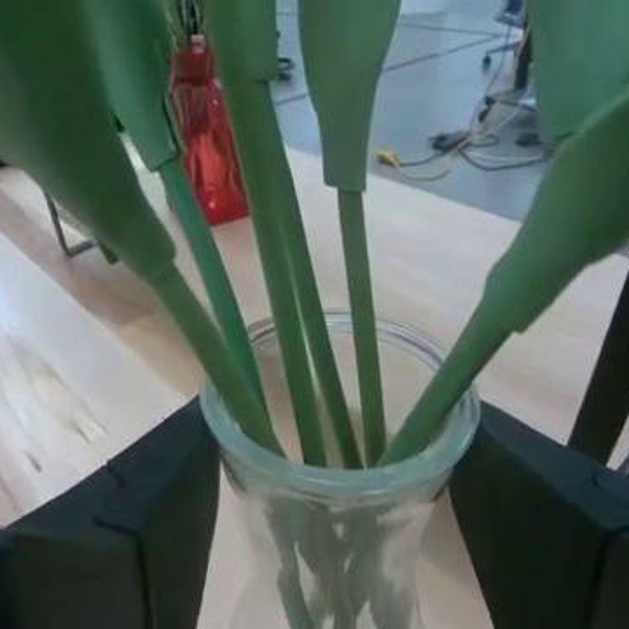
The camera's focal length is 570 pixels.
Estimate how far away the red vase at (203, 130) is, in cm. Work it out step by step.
Actual span ≈ 10.8 cm
Endpoints: (187, 49), (223, 222)
Span in the image = sqrt((223 - 187)^2 + (222 - 49)^2) = 177 px
Depth = focal length * actual span / span in the image = 570 * 10.8 / 177 = 34.8 cm
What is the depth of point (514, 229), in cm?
35.9
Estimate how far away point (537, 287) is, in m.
0.068
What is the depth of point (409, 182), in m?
2.594
